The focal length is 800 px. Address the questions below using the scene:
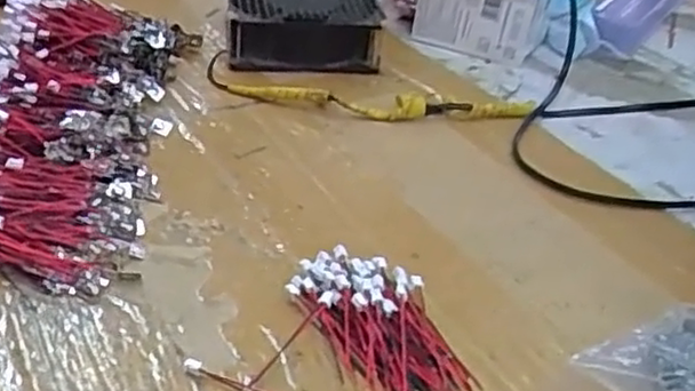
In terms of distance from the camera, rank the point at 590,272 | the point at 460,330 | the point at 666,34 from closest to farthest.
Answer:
1. the point at 460,330
2. the point at 590,272
3. the point at 666,34

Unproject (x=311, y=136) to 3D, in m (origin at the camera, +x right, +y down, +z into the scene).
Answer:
(-0.024, -0.038, 0.519)

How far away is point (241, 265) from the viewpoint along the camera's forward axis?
398mm

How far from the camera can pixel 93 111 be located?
46.9cm

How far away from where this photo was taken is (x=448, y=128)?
1.772ft

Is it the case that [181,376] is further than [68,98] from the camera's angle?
No

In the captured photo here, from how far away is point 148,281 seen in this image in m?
0.378

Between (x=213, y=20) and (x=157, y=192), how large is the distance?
28.1 centimetres

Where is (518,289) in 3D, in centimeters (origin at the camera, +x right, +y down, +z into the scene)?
(8.3, 4.6, 39.2)

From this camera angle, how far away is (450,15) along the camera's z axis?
660 millimetres

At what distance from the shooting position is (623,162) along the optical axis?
0.525 metres

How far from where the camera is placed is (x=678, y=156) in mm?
536

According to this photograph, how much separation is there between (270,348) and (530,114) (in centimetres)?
29.1

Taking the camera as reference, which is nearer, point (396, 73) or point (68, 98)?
point (68, 98)

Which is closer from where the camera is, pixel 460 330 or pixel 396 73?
pixel 460 330

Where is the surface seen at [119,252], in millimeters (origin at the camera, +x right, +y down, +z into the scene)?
(-113, 28, 389)

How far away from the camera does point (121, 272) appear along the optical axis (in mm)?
378

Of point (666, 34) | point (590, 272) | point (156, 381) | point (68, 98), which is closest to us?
point (156, 381)

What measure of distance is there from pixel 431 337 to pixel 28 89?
28.6 centimetres

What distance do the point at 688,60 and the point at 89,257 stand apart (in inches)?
21.26

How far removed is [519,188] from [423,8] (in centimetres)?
24.7

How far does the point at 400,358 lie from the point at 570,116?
29.9 cm

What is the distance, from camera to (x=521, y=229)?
43.9cm
